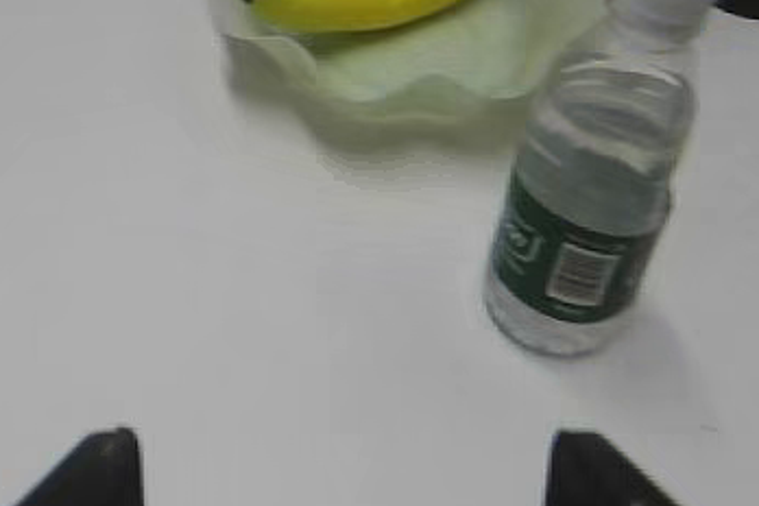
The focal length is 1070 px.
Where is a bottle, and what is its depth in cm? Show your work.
Pixel: (585, 214)
Opposite edges: (528, 126), (674, 163)
Apparent span = sqrt((674 - 528)^2 + (163 - 126)^2) = 151 px
Real span: about 5.1 cm
Depth = focal length * real span / apparent span = 1070 * 5.1 / 151 = 36.1 cm
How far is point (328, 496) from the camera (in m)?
0.386
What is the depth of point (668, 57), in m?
0.348
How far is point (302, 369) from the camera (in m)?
0.423
